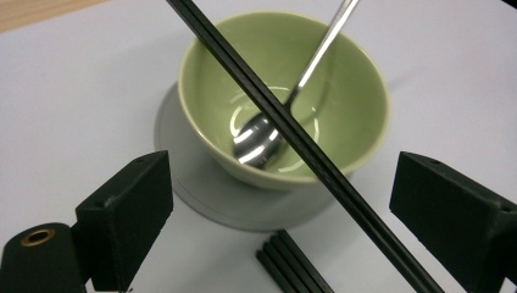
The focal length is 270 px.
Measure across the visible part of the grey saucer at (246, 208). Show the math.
Real size ≈ 12.5 cm
Edges: (156, 127), (297, 224)
Apparent size = √((297 − 156)² + (224 − 127)²) = 171 px
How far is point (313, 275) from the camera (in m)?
0.165
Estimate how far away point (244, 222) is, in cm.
17.5
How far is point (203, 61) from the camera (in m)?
0.166
